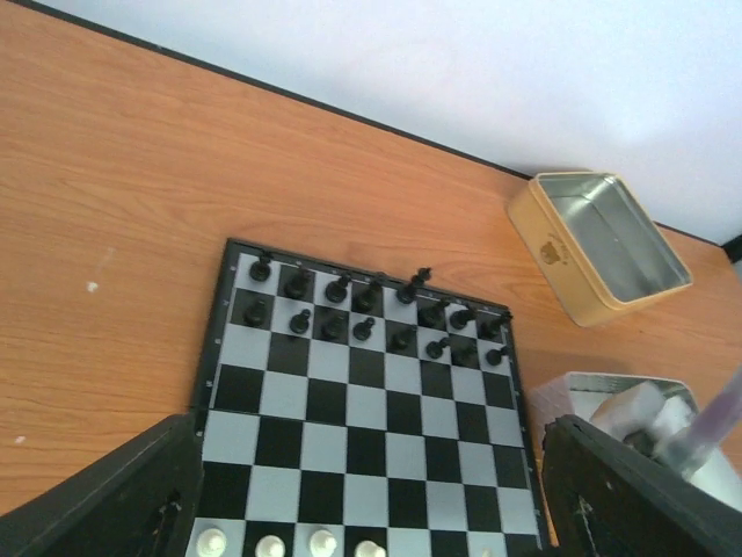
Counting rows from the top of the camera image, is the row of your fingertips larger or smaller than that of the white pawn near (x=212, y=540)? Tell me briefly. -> The row number is smaller for the fingertips.
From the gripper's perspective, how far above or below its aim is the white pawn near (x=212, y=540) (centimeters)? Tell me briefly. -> Offset is 17 cm down.
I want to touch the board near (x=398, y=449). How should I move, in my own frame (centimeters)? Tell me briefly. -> Approximately 2 cm right, 18 cm down and 18 cm forward.
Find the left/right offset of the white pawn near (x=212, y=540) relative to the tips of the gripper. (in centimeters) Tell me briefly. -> Looks like 9 cm left.
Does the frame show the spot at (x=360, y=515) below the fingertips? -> Yes.
